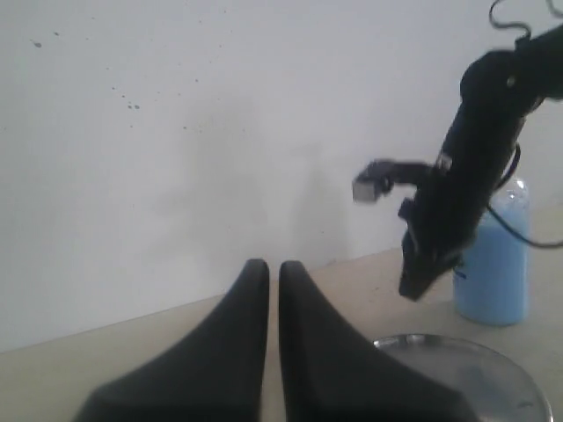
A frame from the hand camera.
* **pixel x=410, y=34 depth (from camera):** 24.2in
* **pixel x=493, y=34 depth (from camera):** 26.0in
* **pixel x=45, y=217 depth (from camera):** 20.6in
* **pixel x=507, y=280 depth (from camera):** 18.0in
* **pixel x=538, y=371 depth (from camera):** 15.6in
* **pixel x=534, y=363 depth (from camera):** 16.0in
